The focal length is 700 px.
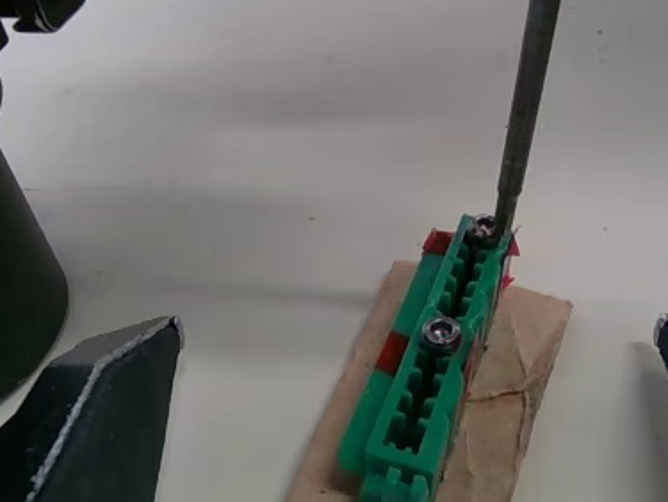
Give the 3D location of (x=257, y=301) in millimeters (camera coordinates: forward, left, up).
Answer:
(113, 13, -8)

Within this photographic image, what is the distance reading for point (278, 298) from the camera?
0.372ft

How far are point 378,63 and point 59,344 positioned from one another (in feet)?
0.311

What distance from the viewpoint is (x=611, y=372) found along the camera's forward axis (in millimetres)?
98

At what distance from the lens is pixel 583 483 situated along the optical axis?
0.283 feet

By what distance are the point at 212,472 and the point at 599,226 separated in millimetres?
76

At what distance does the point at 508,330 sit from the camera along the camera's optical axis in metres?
0.099

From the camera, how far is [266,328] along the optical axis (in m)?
0.109

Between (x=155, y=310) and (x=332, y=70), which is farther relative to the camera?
(x=332, y=70)

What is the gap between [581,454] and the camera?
0.089 metres

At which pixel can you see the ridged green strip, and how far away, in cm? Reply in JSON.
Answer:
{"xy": [431, 364], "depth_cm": 8.9}

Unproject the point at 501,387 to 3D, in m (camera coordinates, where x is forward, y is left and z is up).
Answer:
(0.092, -0.022, -0.018)

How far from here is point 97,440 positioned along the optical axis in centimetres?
7.2

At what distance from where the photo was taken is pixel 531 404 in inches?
3.61

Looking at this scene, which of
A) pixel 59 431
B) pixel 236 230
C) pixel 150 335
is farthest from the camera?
pixel 236 230

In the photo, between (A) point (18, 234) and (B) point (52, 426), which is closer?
(B) point (52, 426)

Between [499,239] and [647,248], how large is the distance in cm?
3.6
